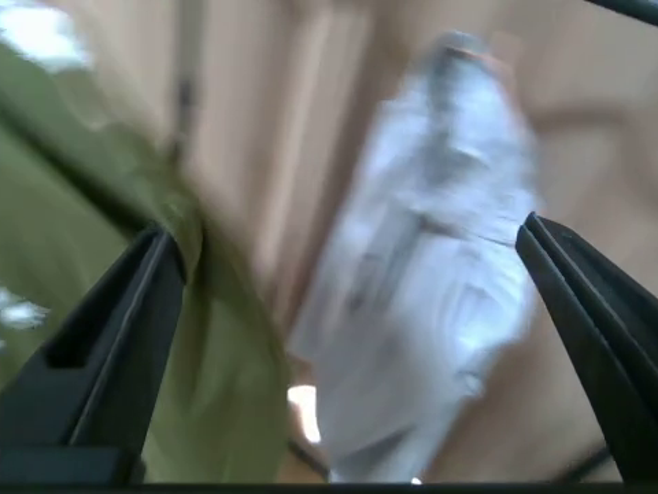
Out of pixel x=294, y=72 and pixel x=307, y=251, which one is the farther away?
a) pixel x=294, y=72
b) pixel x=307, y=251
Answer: b
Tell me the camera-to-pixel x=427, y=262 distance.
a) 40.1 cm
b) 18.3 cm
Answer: a
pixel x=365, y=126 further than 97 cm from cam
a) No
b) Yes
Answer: a
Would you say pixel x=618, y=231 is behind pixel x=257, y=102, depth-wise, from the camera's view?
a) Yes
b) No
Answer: b
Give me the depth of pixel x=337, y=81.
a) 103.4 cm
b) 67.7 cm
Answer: b
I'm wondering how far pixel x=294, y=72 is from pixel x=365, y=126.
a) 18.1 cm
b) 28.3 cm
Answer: a
